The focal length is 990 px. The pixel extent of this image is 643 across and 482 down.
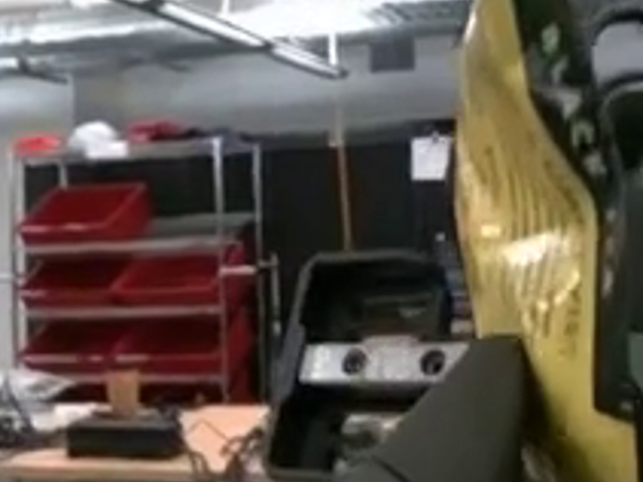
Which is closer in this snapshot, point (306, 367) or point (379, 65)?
point (306, 367)

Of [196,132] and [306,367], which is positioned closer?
[306,367]

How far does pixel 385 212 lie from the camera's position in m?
4.85

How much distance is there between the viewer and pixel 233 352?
16.394 ft

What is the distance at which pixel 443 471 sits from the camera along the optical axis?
0.238 ft

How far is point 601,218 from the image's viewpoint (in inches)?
3.67

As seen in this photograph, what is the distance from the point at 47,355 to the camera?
526.9cm

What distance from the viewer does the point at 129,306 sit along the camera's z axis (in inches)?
202.32

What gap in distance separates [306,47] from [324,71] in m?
0.16

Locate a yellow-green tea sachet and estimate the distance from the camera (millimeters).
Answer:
[531,190], 101 millimeters

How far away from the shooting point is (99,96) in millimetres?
5438

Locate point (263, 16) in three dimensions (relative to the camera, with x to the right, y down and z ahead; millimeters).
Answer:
(-271, -1125, 5029)

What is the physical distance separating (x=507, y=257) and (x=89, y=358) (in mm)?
5257

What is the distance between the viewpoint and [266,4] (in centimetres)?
499.8

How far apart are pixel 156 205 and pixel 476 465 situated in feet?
17.28

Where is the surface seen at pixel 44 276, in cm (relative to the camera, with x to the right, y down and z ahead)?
(-138.1, 17.5, 531.5)

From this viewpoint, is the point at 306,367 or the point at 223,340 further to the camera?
the point at 223,340

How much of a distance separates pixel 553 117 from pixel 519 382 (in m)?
0.03
